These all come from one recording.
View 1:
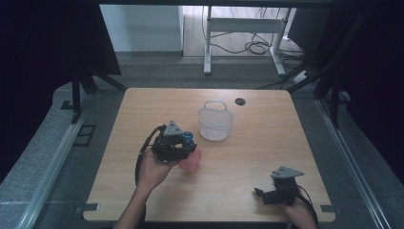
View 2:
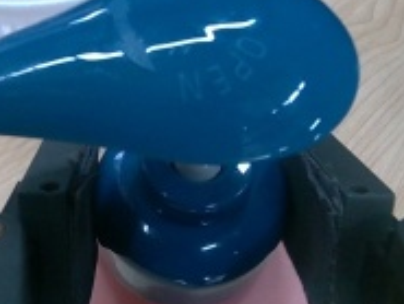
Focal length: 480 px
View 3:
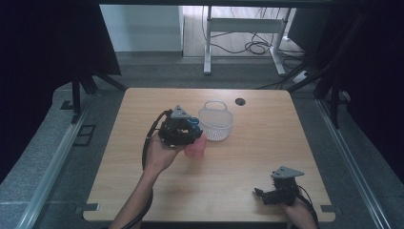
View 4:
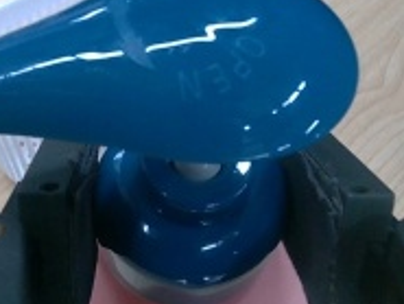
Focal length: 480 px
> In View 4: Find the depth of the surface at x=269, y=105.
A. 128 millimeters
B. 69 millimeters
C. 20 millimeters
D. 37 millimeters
B
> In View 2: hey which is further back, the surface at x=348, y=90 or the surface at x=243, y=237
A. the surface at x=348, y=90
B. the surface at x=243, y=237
B
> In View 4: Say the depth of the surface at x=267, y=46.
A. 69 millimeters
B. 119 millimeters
A
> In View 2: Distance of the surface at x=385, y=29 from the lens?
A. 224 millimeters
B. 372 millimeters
B
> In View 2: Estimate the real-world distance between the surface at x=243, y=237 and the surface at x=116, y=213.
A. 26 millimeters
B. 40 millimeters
A
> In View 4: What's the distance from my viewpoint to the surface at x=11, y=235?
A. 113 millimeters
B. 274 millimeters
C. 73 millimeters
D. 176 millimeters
C
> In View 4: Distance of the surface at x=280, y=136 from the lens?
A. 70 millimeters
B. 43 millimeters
A
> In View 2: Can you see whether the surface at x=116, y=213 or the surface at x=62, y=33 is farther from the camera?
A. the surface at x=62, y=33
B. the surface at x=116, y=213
B
